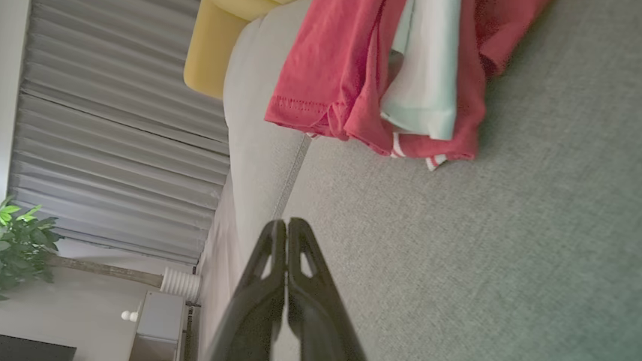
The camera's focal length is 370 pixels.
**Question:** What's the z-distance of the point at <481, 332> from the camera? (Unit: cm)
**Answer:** 14.6 cm

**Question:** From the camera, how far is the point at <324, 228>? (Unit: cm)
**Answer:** 28.8 cm

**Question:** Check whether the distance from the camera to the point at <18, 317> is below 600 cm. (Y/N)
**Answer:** Y

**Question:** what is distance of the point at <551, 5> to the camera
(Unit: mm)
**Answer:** 163 mm

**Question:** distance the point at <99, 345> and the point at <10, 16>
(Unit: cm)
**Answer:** 283.5 cm

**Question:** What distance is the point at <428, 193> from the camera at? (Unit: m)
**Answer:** 0.195 m

